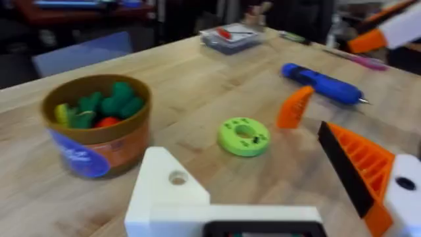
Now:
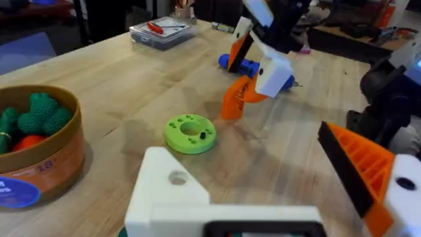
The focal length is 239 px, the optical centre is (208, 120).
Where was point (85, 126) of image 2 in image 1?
[151, 116]
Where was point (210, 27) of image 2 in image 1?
[278, 36]
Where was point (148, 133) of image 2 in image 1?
[204, 131]
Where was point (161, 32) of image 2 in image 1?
[229, 37]
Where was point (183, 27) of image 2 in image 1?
[250, 34]
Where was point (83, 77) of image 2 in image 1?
[154, 73]
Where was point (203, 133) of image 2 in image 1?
[256, 138]
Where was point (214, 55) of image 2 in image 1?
[277, 63]
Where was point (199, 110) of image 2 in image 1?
[256, 116]
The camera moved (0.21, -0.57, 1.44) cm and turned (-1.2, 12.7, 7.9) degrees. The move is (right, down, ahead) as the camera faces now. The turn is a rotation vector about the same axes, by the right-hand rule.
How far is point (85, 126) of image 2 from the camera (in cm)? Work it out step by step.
Same point in image 1: (151, 116)
Lens distortion: small
Without the rotation = (151, 116) rotated by (1.2, -12.7, -7.9) degrees = (91, 123)
Shift in x = 91 - 85 = 6 px, too small to triangulate
Depth by eye: about 41.4 cm
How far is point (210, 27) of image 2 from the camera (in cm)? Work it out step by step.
Same point in image 1: (278, 36)
Lens distortion: small
Without the rotation = (278, 36) rotated by (1.2, -12.7, -7.9) degrees = (212, 28)
Shift in x = 212 - 210 = 2 px, too small to triangulate
Depth by eye: about 94.1 cm
